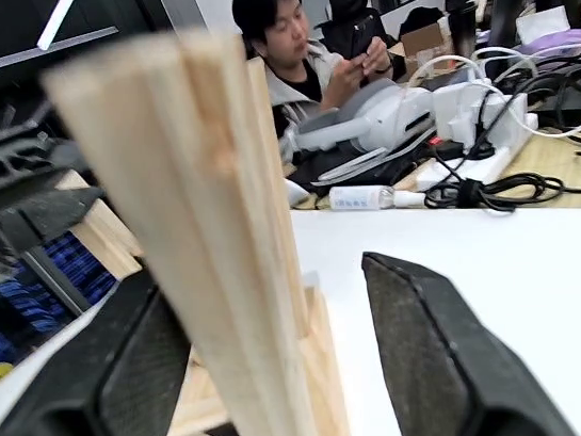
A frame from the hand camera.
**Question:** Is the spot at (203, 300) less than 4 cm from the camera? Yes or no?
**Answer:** No

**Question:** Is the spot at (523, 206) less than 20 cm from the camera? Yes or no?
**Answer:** No

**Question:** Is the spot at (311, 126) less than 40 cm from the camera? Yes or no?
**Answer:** No

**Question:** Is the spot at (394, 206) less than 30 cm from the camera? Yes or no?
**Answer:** No

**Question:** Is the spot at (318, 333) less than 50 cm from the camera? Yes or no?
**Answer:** Yes

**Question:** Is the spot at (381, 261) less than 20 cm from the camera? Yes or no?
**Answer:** Yes

